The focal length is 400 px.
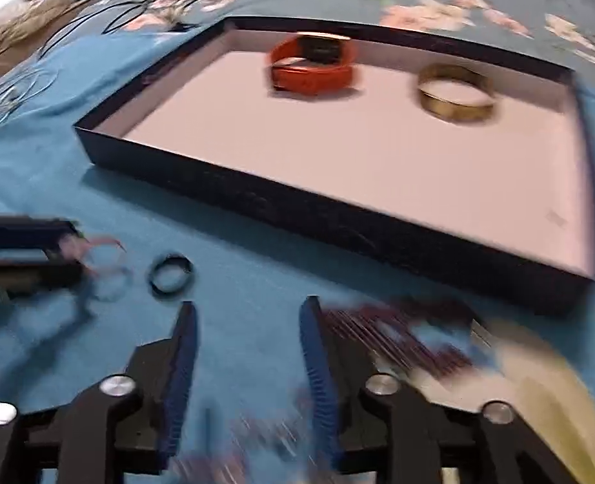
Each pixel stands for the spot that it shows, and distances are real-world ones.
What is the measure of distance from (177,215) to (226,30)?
21.4 cm

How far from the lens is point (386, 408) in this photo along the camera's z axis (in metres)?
0.076

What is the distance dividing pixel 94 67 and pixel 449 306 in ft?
1.324

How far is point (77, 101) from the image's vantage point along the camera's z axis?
0.299 meters

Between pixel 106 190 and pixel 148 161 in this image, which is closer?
pixel 148 161

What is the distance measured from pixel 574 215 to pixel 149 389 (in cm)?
20.5

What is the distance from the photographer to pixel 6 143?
0.284 metres

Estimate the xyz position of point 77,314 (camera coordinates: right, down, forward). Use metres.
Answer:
(-0.104, 0.037, 0.167)

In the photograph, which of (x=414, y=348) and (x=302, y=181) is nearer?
(x=414, y=348)

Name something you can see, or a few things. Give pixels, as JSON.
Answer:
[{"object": "purple bead strand", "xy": [393, 338]}]

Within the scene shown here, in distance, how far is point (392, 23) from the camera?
0.456m

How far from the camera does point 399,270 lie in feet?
0.552

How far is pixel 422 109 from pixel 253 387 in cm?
19.6

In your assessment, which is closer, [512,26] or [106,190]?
[106,190]

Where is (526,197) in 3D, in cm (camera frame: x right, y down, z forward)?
(12.3, -2.1, 18.6)

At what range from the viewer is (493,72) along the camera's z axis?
9.61 inches

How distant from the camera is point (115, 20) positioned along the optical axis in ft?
2.418

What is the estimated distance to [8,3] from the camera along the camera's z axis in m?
1.626
